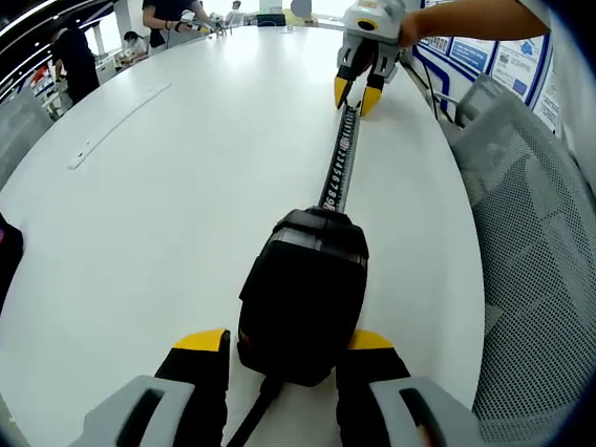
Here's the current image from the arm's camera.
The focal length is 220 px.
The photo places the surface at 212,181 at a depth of 21.3 cm.
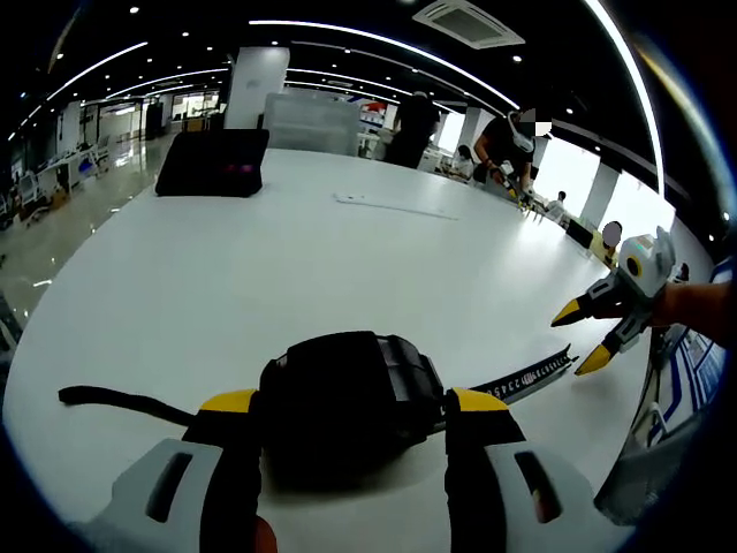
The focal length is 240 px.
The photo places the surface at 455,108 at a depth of 524.8 cm.
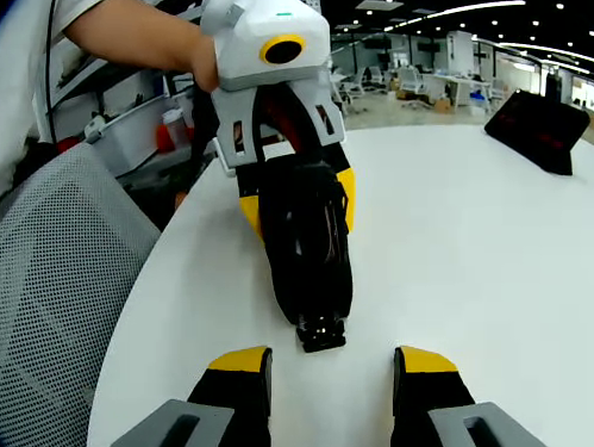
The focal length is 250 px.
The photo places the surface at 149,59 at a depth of 20.7 cm.
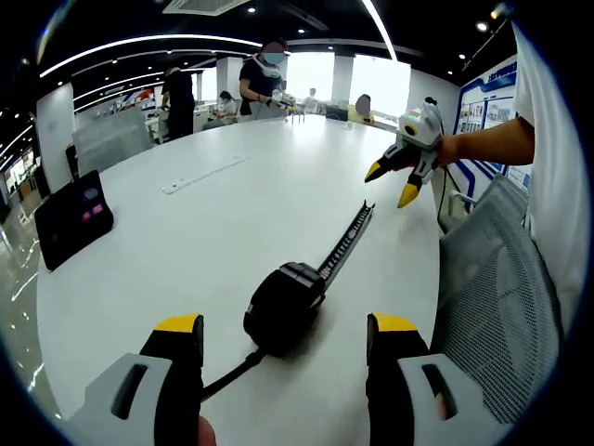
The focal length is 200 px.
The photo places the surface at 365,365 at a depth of 16.7 cm.
